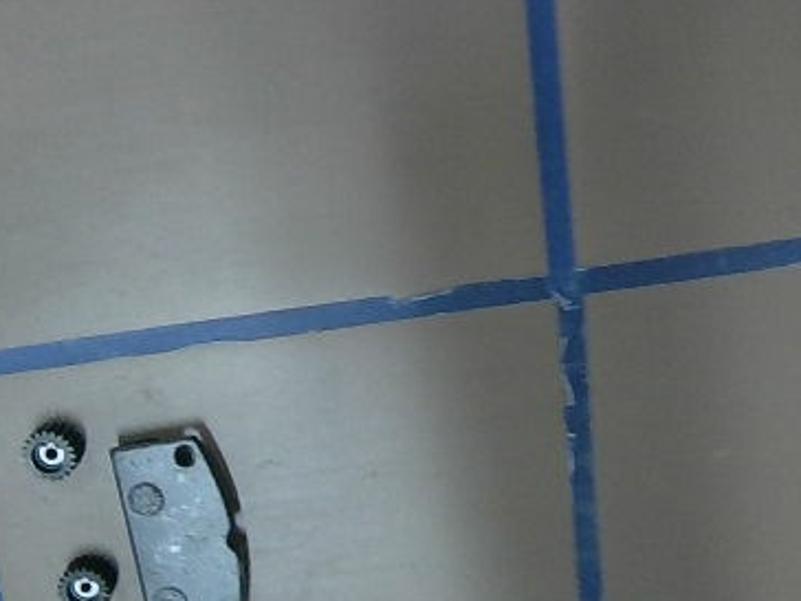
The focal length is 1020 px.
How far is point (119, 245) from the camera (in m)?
0.372
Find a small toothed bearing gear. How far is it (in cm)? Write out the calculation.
Location: (53, 450)
Endpoints: (34, 470), (78, 426)
Apparent size = √((78 − 34)² + (470 − 426)²) = 62 px
True size ≈ 2.4 cm
Distance = focal length × true size ÷ apparent size = 1020 × 2.4 ÷ 62 = 39.5 cm
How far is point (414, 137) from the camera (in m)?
0.358
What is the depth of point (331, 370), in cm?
38.2
